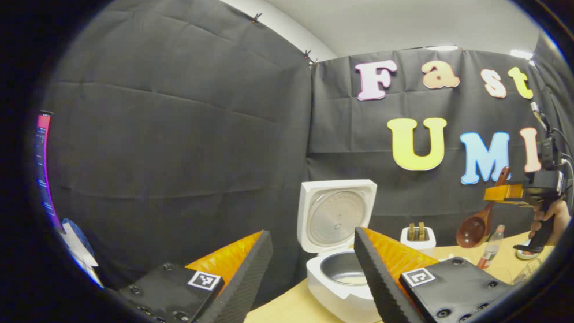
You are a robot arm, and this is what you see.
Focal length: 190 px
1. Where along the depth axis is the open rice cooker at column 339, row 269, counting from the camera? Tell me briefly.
Approximately 49.4 cm.
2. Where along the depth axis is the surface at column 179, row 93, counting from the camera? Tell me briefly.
Approximately 58.7 cm.
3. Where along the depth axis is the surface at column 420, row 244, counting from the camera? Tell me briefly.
Approximately 45.4 cm.
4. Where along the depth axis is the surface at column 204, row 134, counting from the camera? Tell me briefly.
Approximately 69.6 cm.
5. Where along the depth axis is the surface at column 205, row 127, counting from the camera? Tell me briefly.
Approximately 70.1 cm.
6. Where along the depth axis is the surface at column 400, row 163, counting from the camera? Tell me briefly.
Approximately 83.3 cm.
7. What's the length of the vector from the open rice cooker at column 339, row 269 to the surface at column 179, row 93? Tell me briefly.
About 91.5 cm apart.
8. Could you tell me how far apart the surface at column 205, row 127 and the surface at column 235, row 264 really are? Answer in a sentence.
My estimate is 71.5 cm.
